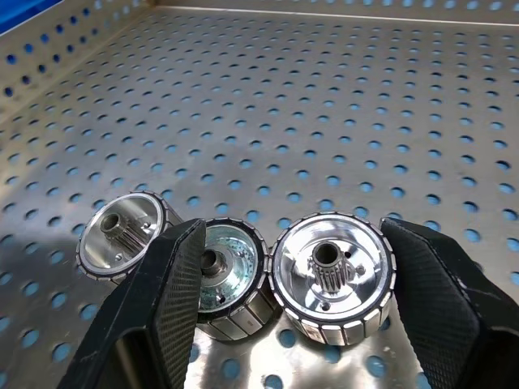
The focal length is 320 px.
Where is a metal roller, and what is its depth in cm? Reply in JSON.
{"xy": [332, 267], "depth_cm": 8.8}
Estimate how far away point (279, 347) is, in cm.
11.1
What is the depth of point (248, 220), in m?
0.146
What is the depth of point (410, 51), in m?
0.219
